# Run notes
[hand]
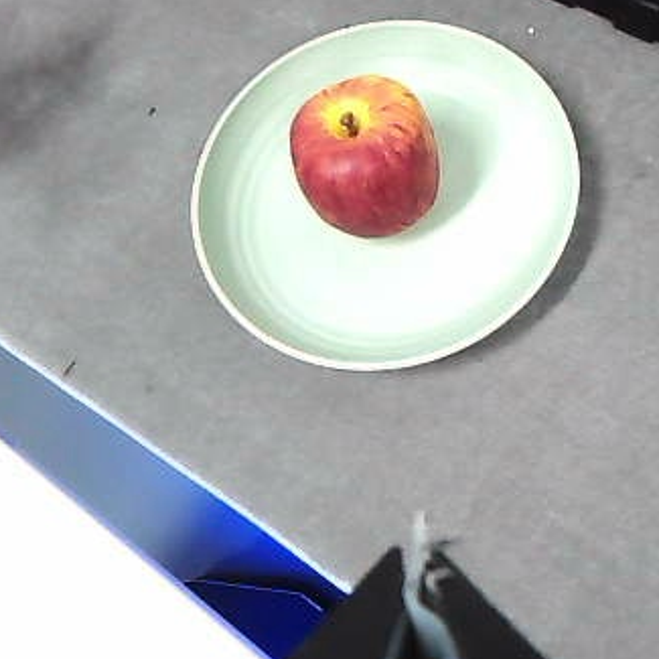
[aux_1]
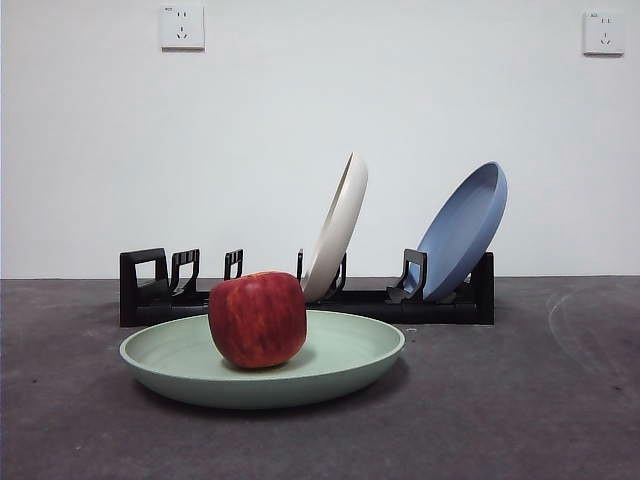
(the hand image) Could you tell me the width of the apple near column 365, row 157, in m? 0.066
